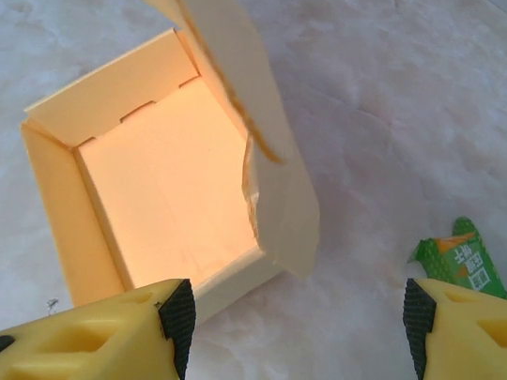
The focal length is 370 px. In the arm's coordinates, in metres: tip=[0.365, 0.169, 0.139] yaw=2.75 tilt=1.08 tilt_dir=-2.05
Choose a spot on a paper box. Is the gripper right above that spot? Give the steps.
Paper box: at (165, 159)
Going straight down, the gripper lands at: (260, 362)
Offset right in the picture: about -0.070 m
Offset up in the picture: about 0.116 m
Picture right, in the arm's axes = (cos(yaw), sin(yaw)) = (cos(2.75), sin(2.75)) = (-0.924, 0.382)
Picture up, in the arm's axes = (-sin(yaw), cos(yaw)) = (-0.382, -0.924)
Move = offset right * picture right + offset up * picture up = -0.070 * (-0.924, 0.382) + 0.116 * (-0.382, -0.924) = (0.020, -0.134) m
Goal = tip + move = (0.365, 0.169) + (0.020, -0.134) = (0.385, 0.035) m
Distance to move = sqrt(0.020^2 + (-0.134)^2) = 0.135 m
Lined up (within 0.02 m)? 0.135 >= 0.02, so no
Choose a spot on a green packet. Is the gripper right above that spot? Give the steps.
Green packet: at (458, 260)
Going straight down, the gripper lands at: (260, 362)
Offset right in the picture: about 0.115 m
Offset up in the picture: about 0.054 m
Picture right, in the arm's axes = (cos(yaw), sin(yaw)) = (cos(2.75), sin(2.75)) = (-0.924, 0.382)
Picture up, in the arm's axes = (-sin(yaw), cos(yaw)) = (-0.382, -0.924)
Move = offset right * picture right + offset up * picture up = 0.115 * (-0.924, 0.382) + 0.054 * (-0.382, -0.924) = (-0.127, -0.006) m
Goal = tip + move = (0.365, 0.169) + (-0.127, -0.006) = (0.238, 0.163) m
Distance to move = sqrt((-0.127)^2 + (-0.006)^2) = 0.127 m
Lined up (within 0.02 m)? 0.127 >= 0.02, so no
